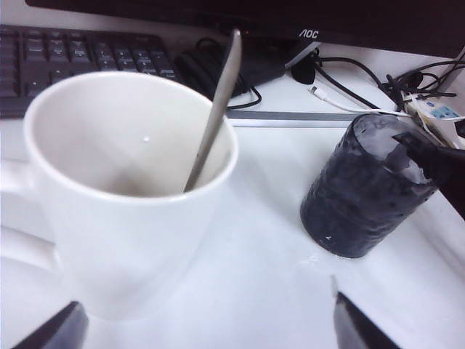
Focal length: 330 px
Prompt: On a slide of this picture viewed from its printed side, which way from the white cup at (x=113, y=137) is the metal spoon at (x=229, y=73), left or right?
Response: right

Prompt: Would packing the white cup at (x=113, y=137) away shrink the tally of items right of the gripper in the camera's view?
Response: no

